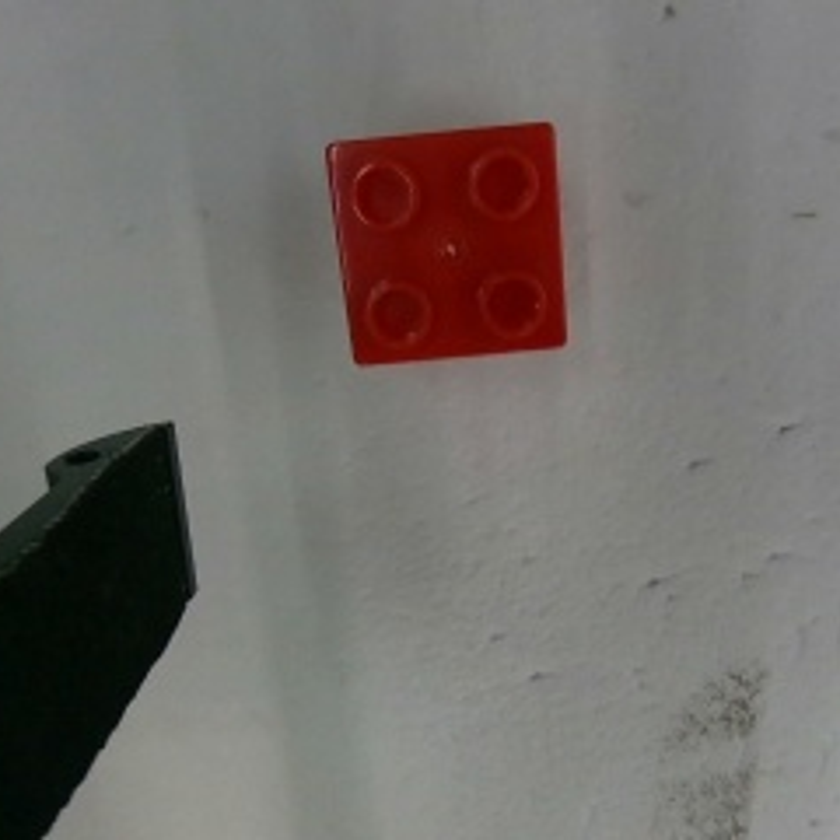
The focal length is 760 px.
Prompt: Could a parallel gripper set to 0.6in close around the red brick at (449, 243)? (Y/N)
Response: N

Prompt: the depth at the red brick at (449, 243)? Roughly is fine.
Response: It's about 4in away.

